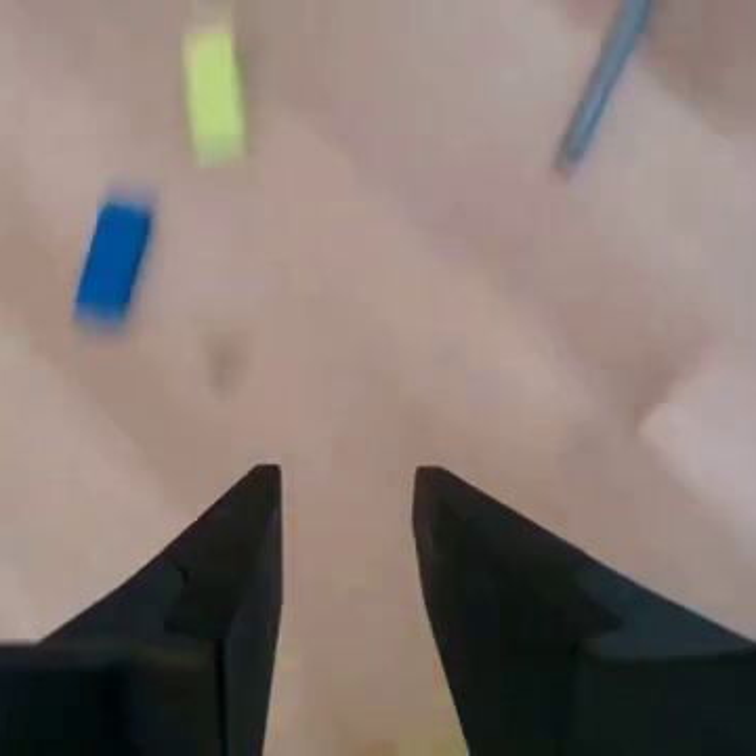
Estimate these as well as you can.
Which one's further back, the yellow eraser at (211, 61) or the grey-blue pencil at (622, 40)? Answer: The yellow eraser
